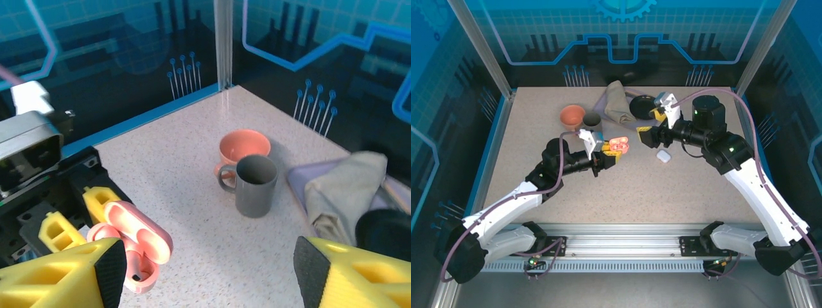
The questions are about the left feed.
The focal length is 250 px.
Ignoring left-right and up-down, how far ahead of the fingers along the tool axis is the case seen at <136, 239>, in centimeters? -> 6 centimeters.
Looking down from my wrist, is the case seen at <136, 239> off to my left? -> Yes.
